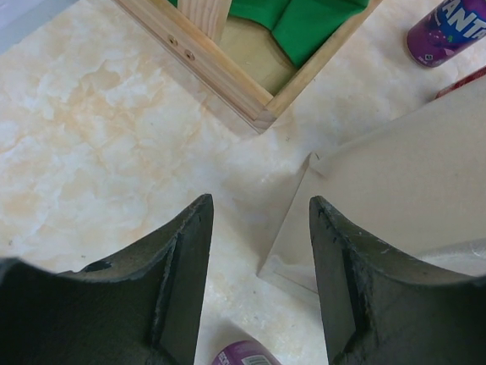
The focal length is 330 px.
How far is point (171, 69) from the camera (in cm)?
35.3
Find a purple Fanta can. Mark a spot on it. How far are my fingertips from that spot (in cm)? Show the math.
Where the fingertips would meet: at (261, 204), depth ≈ 14.9 cm
Purple Fanta can: at (479, 7), depth ≈ 35.5 cm
Forward = object depth − fingertip depth = 35.5 − 14.9 = 20.6 cm
Right of the fingertips ≈ 23.9 cm
Down from the fingertips ≈ -18.8 cm
Distance = √(forward² + right² + down²) = √(20.6² + 23.9² + (-18.8)²) = 36.7 cm
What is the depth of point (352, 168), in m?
0.26
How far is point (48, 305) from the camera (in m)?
0.04
